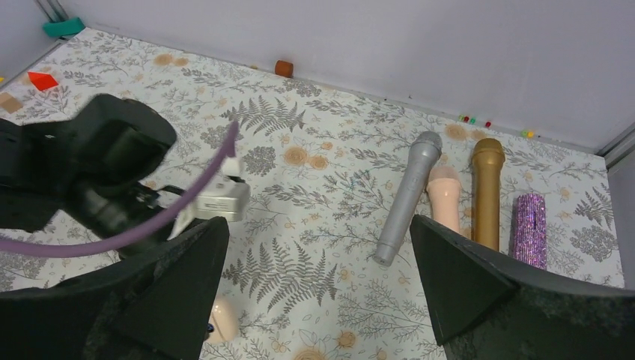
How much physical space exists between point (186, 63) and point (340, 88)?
328 millimetres

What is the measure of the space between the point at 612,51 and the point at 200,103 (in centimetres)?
65.8

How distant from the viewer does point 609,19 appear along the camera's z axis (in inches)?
16.59

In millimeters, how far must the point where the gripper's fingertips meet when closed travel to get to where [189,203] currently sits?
164

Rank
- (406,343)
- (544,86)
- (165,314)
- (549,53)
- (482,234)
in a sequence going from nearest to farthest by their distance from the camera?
(165,314) < (406,343) < (482,234) < (549,53) < (544,86)

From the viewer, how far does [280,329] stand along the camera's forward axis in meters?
0.401

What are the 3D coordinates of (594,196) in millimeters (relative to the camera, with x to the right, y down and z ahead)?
(440, 20, 513)

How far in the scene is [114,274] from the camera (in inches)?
3.22

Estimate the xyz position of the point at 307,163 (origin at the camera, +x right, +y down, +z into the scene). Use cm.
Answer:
(-2.2, -3.3, 54.0)

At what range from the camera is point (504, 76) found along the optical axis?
528 millimetres

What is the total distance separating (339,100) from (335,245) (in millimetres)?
296

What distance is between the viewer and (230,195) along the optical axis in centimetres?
28.1

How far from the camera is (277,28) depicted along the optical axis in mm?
595

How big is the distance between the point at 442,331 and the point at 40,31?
39.91 inches

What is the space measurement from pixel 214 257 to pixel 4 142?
0.223 metres

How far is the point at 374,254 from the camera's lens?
44.5 centimetres

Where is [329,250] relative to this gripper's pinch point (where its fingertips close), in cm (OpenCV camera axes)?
(1.3, 7.5, 30.9)

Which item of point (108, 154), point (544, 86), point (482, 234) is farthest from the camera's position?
point (544, 86)

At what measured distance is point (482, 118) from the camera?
1.988 ft

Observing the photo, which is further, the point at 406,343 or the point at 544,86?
the point at 544,86

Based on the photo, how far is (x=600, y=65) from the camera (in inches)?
18.36

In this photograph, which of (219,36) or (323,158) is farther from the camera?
(219,36)

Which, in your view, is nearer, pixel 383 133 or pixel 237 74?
pixel 383 133

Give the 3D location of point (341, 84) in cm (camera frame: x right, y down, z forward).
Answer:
(4.3, -19.9, 65.0)

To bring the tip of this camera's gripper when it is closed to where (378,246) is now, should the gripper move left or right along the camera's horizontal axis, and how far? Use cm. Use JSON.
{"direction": "right", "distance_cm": 8.0}

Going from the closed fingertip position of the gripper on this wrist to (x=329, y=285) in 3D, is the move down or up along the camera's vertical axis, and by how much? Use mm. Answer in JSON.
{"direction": "down", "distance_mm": 117}

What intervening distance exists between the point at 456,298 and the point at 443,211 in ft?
1.241
